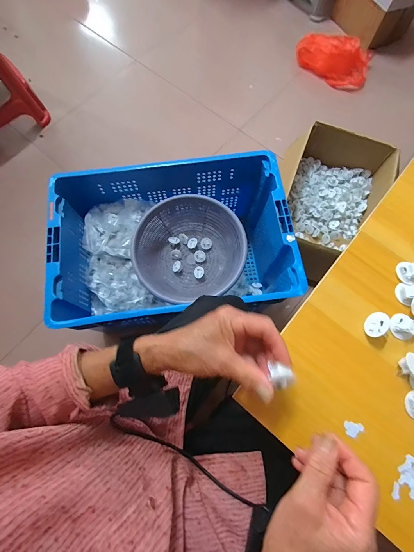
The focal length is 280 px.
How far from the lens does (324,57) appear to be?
1.153 meters

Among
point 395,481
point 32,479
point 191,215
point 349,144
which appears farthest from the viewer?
point 349,144

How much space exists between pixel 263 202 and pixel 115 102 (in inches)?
36.67

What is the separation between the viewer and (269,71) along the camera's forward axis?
123.4 centimetres

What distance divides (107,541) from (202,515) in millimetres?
153

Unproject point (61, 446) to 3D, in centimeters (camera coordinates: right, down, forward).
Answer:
(-15.6, 18.3, 30.0)

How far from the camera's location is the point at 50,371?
1.039 ft

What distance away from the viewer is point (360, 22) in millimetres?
1257

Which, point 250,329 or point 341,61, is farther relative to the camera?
point 341,61

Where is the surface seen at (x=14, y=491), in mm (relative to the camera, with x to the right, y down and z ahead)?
(-163, 183, 237)

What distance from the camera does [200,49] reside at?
1478 millimetres

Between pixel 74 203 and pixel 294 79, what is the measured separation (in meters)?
1.060

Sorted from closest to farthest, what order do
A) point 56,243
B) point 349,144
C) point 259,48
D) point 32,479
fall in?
point 32,479
point 56,243
point 349,144
point 259,48

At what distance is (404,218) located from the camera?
0.416m

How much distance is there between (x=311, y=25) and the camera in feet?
4.328

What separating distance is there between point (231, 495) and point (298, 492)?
21.9 centimetres

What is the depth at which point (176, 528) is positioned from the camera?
0.338 m

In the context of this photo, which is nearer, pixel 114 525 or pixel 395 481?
pixel 114 525

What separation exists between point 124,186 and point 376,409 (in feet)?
2.435

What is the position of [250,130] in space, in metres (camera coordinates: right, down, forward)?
(0.181, -0.605, 1.158)

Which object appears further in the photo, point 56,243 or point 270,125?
point 270,125

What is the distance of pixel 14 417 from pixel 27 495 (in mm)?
81

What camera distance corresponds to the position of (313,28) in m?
1.312
